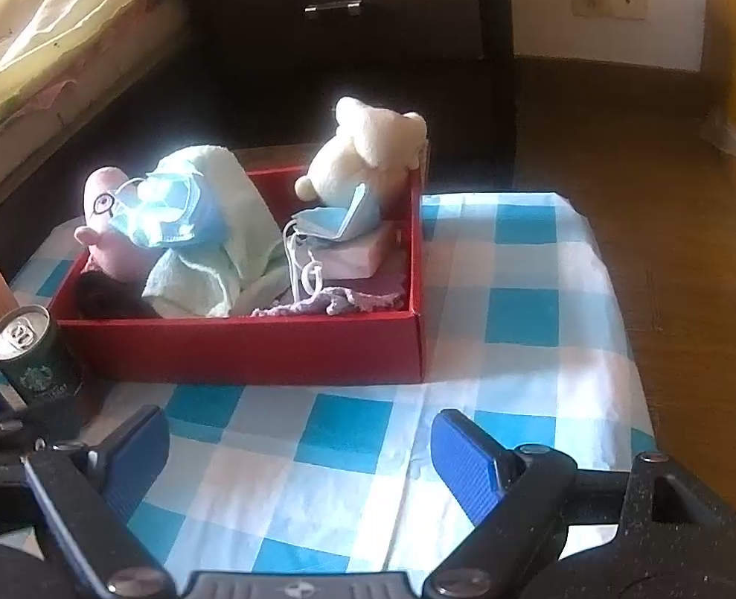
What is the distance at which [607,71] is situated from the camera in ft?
3.633

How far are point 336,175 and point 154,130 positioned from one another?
0.541m

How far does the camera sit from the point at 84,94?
65.8 cm

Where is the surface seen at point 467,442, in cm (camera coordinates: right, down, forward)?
(2.1, 2.9, 10.9)

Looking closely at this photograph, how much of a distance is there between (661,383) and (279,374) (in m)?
0.528

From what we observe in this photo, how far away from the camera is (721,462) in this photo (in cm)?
55.6

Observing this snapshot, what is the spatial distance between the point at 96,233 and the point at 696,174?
1.059 metres

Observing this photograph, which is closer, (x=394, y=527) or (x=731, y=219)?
(x=394, y=527)

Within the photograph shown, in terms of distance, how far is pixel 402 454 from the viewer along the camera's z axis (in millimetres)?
344

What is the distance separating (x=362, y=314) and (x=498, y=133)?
655mm

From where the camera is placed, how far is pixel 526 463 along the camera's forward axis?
9.4 cm

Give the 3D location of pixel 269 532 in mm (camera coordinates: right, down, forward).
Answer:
(-57, 142, 315)

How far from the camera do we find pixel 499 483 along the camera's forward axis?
9.4 cm

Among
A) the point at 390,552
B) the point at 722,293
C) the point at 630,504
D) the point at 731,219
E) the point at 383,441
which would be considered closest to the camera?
the point at 630,504

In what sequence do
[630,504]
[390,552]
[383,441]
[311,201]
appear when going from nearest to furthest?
1. [630,504]
2. [390,552]
3. [383,441]
4. [311,201]

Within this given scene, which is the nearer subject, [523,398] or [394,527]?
[394,527]

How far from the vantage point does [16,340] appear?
1.069ft

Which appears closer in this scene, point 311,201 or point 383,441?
point 383,441

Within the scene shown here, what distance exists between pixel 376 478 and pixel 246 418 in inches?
4.11

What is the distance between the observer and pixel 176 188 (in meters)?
0.409

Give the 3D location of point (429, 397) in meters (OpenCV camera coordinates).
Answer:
(0.042, 0.066, 0.372)

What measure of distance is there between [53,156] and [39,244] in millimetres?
122

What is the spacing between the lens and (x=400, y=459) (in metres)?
0.342
